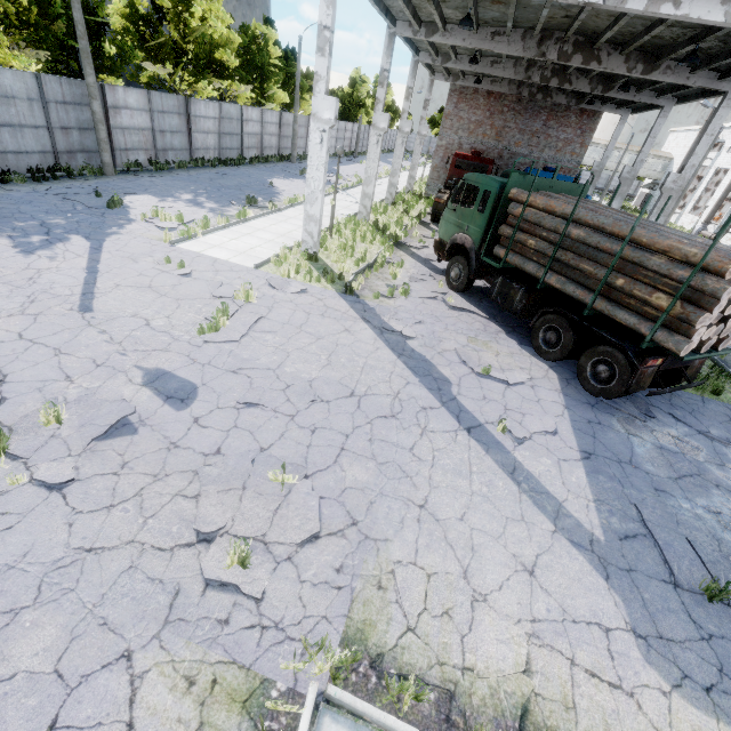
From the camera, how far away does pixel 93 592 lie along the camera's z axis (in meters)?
3.81

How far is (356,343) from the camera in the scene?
893cm

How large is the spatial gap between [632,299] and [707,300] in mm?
1289

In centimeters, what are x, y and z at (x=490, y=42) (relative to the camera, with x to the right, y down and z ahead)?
(494, -1275, 1445)

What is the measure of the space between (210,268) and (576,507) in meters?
10.9

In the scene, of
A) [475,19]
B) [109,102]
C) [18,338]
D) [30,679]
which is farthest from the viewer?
[109,102]

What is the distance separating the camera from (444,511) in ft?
17.6

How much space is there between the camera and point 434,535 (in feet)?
16.5

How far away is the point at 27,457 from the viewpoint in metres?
4.91

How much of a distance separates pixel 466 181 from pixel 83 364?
11527 mm

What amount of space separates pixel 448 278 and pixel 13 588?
12754 millimetres

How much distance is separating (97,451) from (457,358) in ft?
24.4

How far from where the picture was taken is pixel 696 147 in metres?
14.3

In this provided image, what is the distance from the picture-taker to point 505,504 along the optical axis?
5676mm

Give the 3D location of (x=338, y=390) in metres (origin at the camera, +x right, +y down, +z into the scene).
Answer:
(-0.54, 0.49, 7.30)

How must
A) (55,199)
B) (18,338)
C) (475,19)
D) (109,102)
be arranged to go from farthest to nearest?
(109,102), (55,199), (475,19), (18,338)

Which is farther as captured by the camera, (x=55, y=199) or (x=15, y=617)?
(x=55, y=199)

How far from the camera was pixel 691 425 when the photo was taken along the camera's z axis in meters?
8.44

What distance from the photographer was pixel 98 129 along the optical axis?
1703 cm

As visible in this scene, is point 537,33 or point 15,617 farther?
point 537,33

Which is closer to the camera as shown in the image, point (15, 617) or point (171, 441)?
point (15, 617)

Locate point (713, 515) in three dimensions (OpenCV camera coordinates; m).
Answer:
(5.94, 2.56, 6.24)

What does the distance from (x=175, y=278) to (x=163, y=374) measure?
4.49 meters
